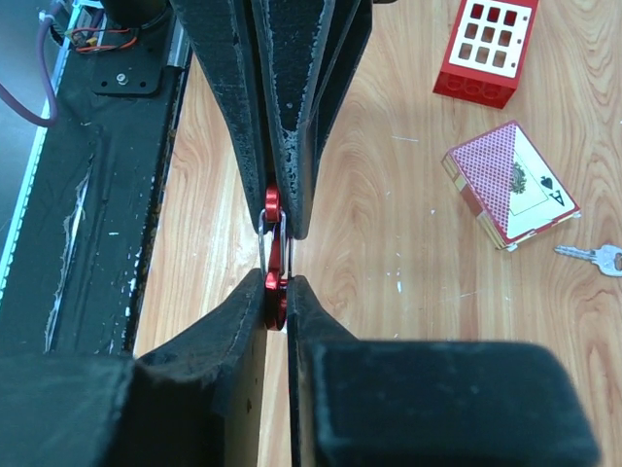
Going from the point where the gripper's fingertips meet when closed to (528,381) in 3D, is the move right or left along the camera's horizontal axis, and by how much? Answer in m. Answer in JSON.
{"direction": "right", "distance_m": 0.029}

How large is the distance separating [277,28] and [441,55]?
0.352m

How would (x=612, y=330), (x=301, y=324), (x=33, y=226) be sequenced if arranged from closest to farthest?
1. (x=301, y=324)
2. (x=612, y=330)
3. (x=33, y=226)

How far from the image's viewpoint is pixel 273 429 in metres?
0.315

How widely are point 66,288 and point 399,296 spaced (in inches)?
11.14

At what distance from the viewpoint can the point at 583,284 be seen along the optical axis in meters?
0.333

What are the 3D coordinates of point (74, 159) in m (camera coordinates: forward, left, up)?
(0.383, 0.224, 0.070)

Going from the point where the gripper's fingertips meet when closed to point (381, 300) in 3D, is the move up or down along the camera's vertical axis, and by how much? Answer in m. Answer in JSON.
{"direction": "down", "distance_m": 0.036}

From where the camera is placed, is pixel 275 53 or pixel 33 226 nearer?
pixel 275 53

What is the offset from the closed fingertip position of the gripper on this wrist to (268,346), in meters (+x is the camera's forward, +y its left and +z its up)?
(0.182, 0.022, -0.073)

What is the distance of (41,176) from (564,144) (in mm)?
473

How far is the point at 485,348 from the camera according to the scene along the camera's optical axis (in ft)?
0.119

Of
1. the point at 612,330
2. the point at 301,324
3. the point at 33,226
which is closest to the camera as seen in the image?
the point at 301,324

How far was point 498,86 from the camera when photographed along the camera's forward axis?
0.352 m

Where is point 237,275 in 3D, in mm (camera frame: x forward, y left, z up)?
(349, 62, -35)

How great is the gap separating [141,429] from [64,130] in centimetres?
43.0

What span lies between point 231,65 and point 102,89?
0.367 meters

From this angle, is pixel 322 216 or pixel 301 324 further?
pixel 322 216

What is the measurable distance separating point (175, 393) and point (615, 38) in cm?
49.4

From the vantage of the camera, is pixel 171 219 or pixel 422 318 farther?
pixel 171 219

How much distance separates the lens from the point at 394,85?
1.280 feet

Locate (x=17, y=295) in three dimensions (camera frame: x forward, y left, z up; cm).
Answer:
(35.0, 25.5, -5.4)

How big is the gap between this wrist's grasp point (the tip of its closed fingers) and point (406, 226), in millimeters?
225

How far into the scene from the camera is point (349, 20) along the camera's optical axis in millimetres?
121

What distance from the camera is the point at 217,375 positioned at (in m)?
0.068

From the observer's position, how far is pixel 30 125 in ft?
1.305

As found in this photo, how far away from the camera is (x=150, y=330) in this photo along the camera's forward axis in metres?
0.340
